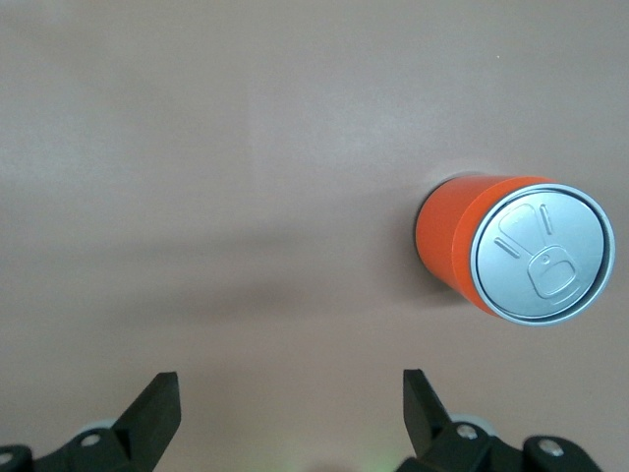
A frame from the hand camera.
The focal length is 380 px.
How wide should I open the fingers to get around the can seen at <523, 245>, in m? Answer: 0.162
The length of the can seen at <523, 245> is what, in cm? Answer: 25.2
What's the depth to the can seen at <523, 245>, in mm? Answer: 424
